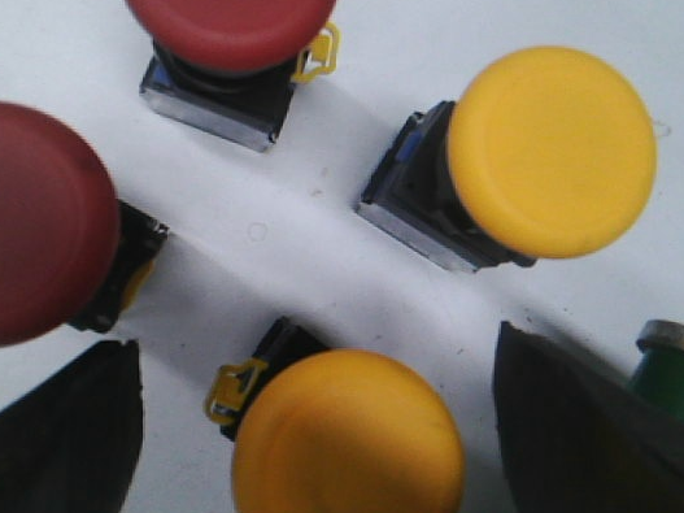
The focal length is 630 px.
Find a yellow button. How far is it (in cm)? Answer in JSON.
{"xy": [553, 143], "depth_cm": 11.3}
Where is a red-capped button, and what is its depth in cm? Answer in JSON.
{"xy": [11, 209], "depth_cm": 9.8}
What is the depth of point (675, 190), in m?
0.200
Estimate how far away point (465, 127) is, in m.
0.112
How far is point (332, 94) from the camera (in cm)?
18.7
